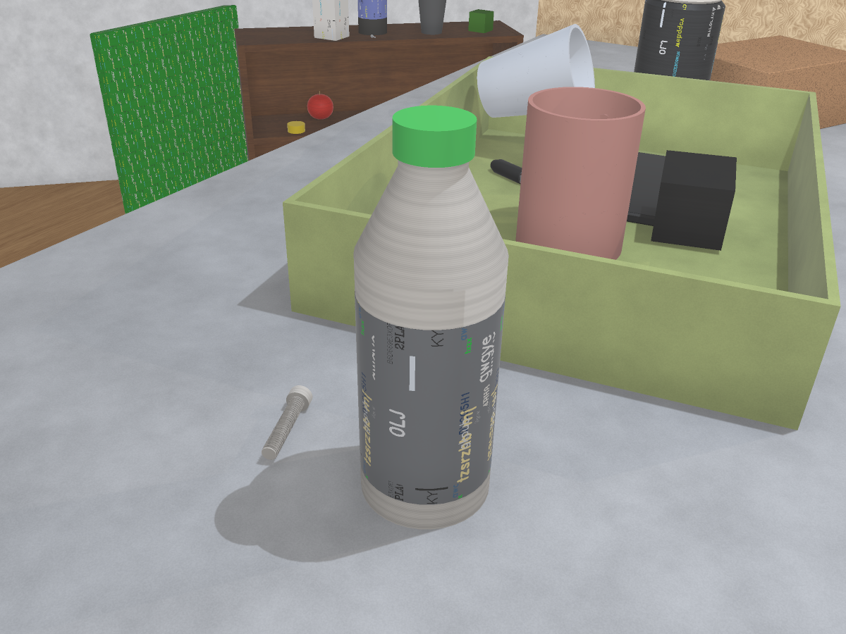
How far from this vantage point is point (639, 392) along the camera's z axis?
0.429 m

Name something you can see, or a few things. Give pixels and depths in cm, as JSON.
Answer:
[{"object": "block", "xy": [694, 199], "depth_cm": 54.9}, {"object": "bottle", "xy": [428, 327], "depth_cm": 28.7}]

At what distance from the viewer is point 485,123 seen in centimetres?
79.4

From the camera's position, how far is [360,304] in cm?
30.1

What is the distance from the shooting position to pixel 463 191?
0.279 meters

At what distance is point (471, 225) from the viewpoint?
0.923 ft

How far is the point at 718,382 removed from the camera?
408 millimetres

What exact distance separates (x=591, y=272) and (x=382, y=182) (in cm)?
22.2

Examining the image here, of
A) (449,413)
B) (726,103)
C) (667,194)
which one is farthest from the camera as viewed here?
(726,103)

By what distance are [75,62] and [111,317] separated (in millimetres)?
2715

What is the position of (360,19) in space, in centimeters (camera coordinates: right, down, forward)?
(-16.2, -77.5, 202.6)

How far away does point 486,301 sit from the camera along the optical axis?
0.291 meters

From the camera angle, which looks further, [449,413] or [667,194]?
[667,194]

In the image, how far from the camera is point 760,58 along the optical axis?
80.2cm

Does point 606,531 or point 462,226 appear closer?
point 462,226

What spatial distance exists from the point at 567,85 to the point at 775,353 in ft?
1.108

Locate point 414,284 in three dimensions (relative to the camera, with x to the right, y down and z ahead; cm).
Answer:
(-0.3, -1.1, 27.9)

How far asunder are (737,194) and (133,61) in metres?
2.335
